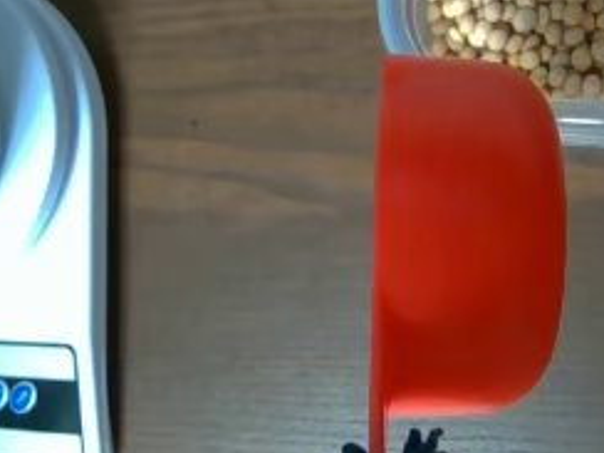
From the viewpoint of this shot, is the surface at (345, 258) under 15 centimetres away? Yes or no?

no

Looking at this photo, what's the depth of the surface at (6, 115)?

The surface at (6, 115) sits about 32.9 centimetres away.

Determine the distance from the surface at (174, 273) to the surface at (345, 258).

Somewhere around 7.6 centimetres.

The surface at (550, 372) or the surface at (174, 273), which one's closer?

It's the surface at (550, 372).

How far back from the lens is the surface at (337, 243)?

Roughly 32.2 centimetres from the viewpoint.

Tell me the distance from the viewpoint to the surface at (261, 290).

Approximately 33.3 centimetres.

Please determine how far apart the surface at (337, 243) and the surface at (261, 290) are.

roughly 3.8 centimetres

How far back from the lens is the surface at (181, 387)?

I'd estimate 34.4 centimetres.

